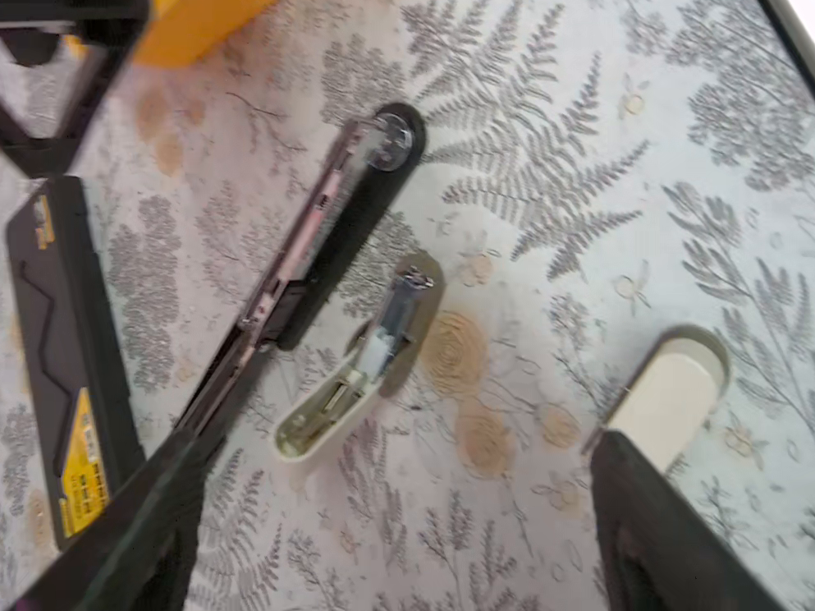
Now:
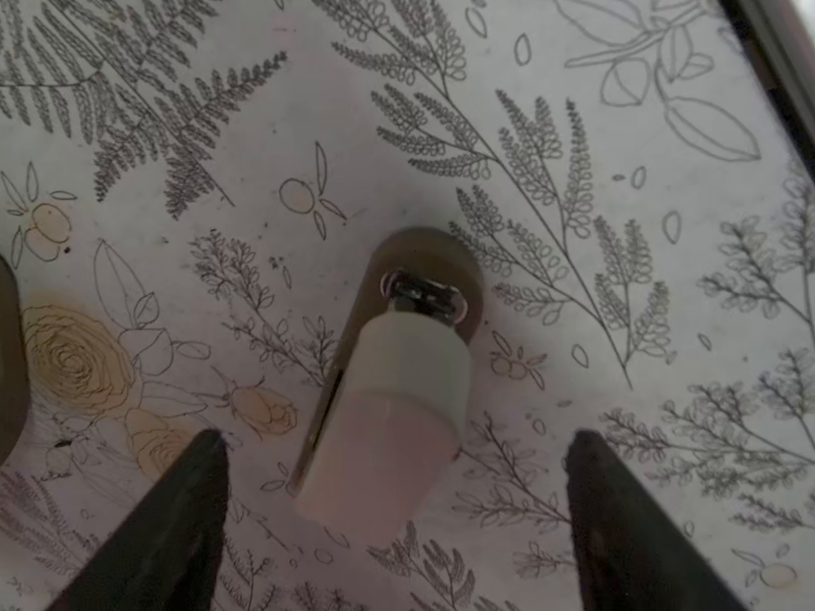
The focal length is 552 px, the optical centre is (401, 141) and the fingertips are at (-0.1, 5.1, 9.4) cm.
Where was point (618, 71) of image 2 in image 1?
out of view
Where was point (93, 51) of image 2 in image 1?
[542, 187]
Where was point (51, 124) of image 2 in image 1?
[504, 215]
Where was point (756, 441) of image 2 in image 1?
out of view
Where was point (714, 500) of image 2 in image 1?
out of view
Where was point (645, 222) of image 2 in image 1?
out of view
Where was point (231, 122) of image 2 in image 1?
[600, 238]
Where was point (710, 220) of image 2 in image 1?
out of view
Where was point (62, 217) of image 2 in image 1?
[487, 264]
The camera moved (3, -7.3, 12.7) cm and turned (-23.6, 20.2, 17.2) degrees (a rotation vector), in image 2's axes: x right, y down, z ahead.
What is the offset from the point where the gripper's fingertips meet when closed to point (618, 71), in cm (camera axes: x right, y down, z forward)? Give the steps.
Match in image 1: out of view, so can't triangulate
Estimated depth: about 10.6 cm
Right of the camera = (x - centre x) * depth / focal length = (618 - 401) * 10.6 / 552 = 4.2 cm
Down from the camera = (y - centre y) * depth / focal length = (71 - 141) * 10.6 / 552 = -1.3 cm
Offset = (right, down, depth) - fingertips = (4.2, -1.3, 10.6) - (-0.1, 5.1, 9.4) = (4.3, -6.4, 1.2) cm
Would the fingertips close on that exact spot? no
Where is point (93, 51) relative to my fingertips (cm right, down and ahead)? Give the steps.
Match in image 1: (542, 187)
Lens distortion: small
Without the rotation = (542, 187) rotated by (23.6, -20.2, -17.2) degrees = (319, -61)
Shift in x = 319 - 93 = 226 px
Pixels from centre = 319 - 401 = -82 px
Depth = (focal length * move right - pixels from centre * move ahead) / shift = (552 * 3 - (-82) * 12.7) / 226 = (1656 - (-1041.4)) / 226 = 2697.4 / 226 = 11.9 cm
Right of the camera = (x - centre x) * depth / focal length = (93 - 401) * 11.9 / 552 = -6.6 cm
Down from the camera = (y - centre y) * depth / focal length = (51 - 141) * 11.9 / 552 = -1.9 cm
Offset = (right, down, depth) - fingertips = (-6.6, -1.9, 11.9) - (-0.1, 5.1, 9.4) = (-6.5, -7.0, 2.5) cm
Would the fingertips close on that exact spot? no
